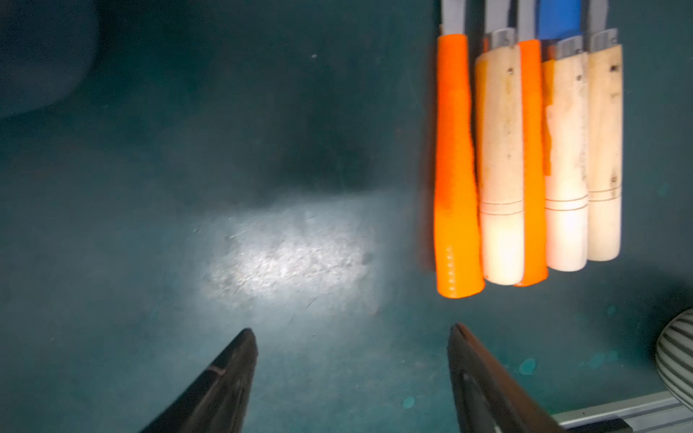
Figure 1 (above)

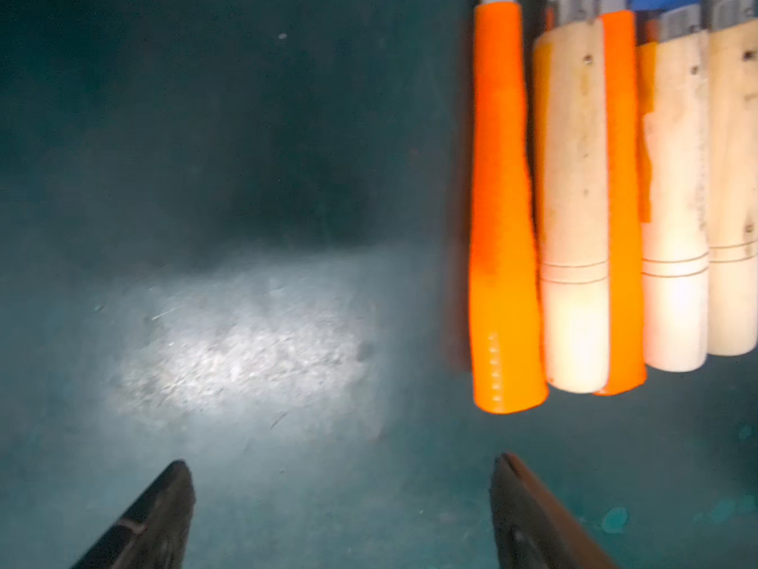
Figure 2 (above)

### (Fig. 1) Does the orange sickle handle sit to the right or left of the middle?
Right.

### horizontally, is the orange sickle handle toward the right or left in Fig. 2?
Right.

